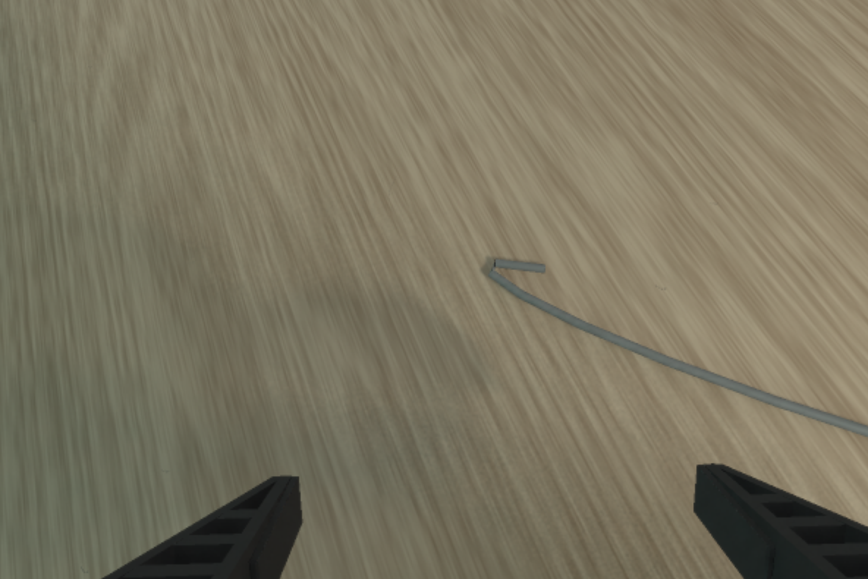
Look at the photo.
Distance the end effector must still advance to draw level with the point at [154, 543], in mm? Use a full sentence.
The forward offset of the point at [154, 543] from the gripper's fingertips along the approach axis is 50 mm.
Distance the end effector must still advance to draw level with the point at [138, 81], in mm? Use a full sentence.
The forward offset of the point at [138, 81] from the gripper's fingertips along the approach axis is 164 mm.
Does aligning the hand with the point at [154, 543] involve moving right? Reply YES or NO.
NO
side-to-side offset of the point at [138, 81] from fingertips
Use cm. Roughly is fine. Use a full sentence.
The side-to-side move that centers the gripper on the point at [138, 81] is 15 cm to the left.
